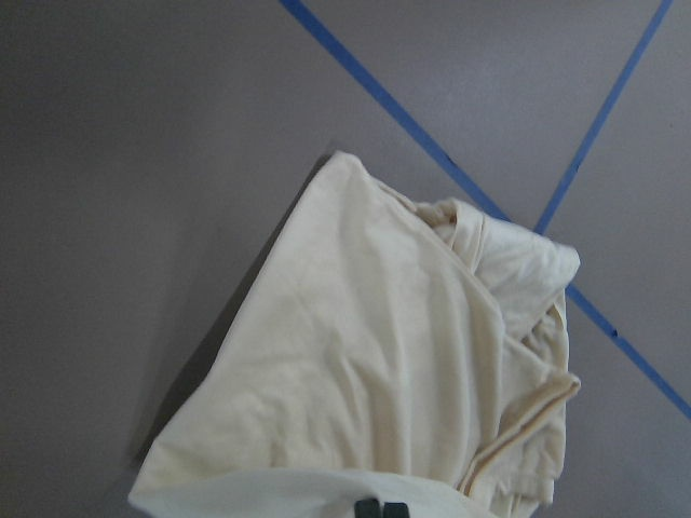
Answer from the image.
Let me know the depth of point (x=375, y=271). A rough figure will do.
about 0.32 meters
From the camera, how far is point (x=51, y=75)? A rough figure will do.
about 0.25 meters
What is the range offset of point (x=390, y=444) behind point (x=57, y=438)? A rough figure will do.
about 0.07 meters
point (x=563, y=276) further from lens than point (x=230, y=59)
Reply YES or NO.
YES
Depth reading at point (x=590, y=159)? A rough figure will do.
about 0.41 meters
